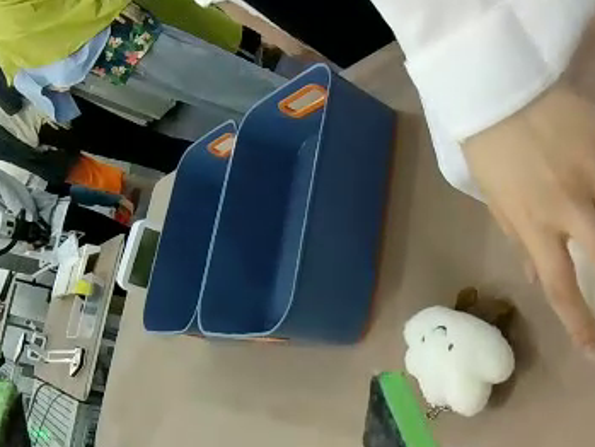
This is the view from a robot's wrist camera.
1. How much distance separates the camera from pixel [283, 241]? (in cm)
75.7
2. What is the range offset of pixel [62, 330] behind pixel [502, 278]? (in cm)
185.4
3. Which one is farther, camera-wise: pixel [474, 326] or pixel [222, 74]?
pixel [222, 74]
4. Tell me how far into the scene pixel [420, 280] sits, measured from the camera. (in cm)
54.5
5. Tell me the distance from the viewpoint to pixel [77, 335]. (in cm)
214.2
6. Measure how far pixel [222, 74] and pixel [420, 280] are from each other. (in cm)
189.8
